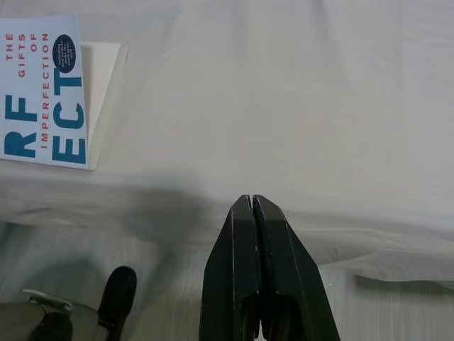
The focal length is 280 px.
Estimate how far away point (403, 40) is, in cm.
32.4
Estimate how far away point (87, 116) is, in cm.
29.0
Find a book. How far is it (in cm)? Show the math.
Position in the image: (44, 91)
Opposite edges: (63, 15), (63, 165)
Apparent span = 165 - 15 = 150 px
True span ≈ 14.7 cm
Distance from the camera = focal length × true span / apparent span = 280 × 14.7 / 150 = 27.4 cm
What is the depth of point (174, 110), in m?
0.303
